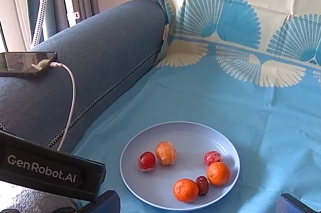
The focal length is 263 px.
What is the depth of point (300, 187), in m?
0.41
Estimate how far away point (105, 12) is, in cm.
64.7
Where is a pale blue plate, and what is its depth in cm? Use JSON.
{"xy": [187, 137], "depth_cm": 49.1}
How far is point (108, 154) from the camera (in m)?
0.45
